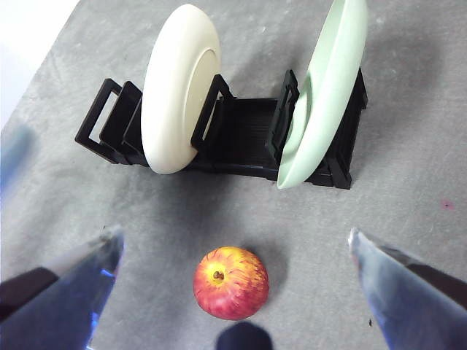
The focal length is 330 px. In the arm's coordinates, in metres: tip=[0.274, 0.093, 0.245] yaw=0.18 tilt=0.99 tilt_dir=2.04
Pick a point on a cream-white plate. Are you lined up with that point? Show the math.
Cream-white plate: at (179, 87)
Where the gripper would land if lowered vertically: (335, 321)
Error right in the image ≈ -0.095 m
Error up in the image ≈ 0.194 m
Image right, in the arm's axes = (cos(yaw), sin(yaw)) = (cos(0.18), sin(0.18)) = (0.984, 0.179)
Image up, in the arm's axes = (-sin(yaw), cos(yaw)) = (-0.179, 0.984)
Move = error right · image right + error up · image up = -0.095 · (0.984, 0.179) + 0.194 · (-0.179, 0.984) = (-0.128, 0.174) m
Target = tip + move = (0.274, 0.093) + (-0.128, 0.174) = (0.146, 0.267) m
Length of the move = √((-0.128)² + 0.174²) = 0.216 m
Lined up (within 0.02 m)? 0.216 ≥ 0.02, so no
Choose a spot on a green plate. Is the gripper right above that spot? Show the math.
Green plate: at (325, 87)
Where the gripper would land if lowered vertically: (335, 321)
Error right in the image ≈ 0.040 m (measured parallel to the ground, though from here the point appears left of the landing spot)
Error up in the image ≈ 0.124 m
Image right, in the arm's axes = (cos(yaw), sin(yaw)) = (cos(0.18), sin(0.18)) = (0.984, 0.179)
Image up, in the arm's axes = (-sin(yaw), cos(yaw)) = (-0.179, 0.984)
Move = error right · image right + error up · image up = 0.040 · (0.984, 0.179) + 0.124 · (-0.179, 0.984) = (0.017, 0.129) m
Target = tip + move = (0.274, 0.093) + (0.017, 0.129) = (0.291, 0.222) m
Length of the move = √(0.017² + 0.129²) = 0.130 m
Lined up (within 0.02 m)? 0.130 ≥ 0.02, so no
